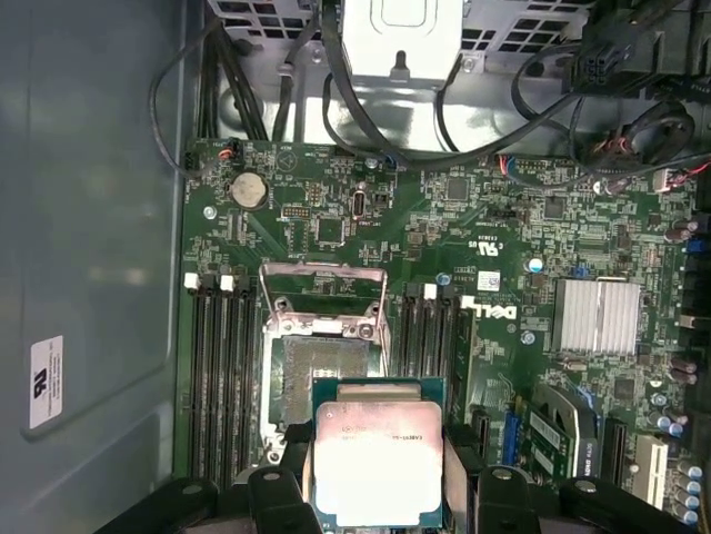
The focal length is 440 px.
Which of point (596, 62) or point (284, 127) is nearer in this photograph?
point (596, 62)

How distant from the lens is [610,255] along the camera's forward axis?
0.263 m

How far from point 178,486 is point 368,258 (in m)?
0.181

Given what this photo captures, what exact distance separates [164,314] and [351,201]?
0.128 metres

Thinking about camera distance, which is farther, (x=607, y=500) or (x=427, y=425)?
(x=427, y=425)

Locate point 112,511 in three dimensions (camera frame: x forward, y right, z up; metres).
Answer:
(0.213, -0.119, -0.117)

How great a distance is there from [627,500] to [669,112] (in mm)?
233

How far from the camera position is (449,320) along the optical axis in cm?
25.9

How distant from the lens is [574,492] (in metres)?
0.099

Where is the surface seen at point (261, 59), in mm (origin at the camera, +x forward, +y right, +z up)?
(277, -59, 135)

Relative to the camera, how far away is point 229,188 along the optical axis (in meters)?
0.256

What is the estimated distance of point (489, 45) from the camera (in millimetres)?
256

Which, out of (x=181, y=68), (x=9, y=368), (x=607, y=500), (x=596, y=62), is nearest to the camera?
(x=607, y=500)

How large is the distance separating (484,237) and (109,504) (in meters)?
0.244

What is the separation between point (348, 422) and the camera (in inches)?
5.58

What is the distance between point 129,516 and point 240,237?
0.626 feet

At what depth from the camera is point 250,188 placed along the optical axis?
10.13 inches

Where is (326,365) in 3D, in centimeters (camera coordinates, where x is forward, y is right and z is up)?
(26.4, -1.8, -5.6)

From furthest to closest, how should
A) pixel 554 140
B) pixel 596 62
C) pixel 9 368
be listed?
pixel 554 140, pixel 596 62, pixel 9 368

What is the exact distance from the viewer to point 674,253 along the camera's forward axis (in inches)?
10.32

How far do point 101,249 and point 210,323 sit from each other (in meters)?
0.091

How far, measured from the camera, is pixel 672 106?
241 millimetres

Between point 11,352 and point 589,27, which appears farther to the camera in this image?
point 589,27
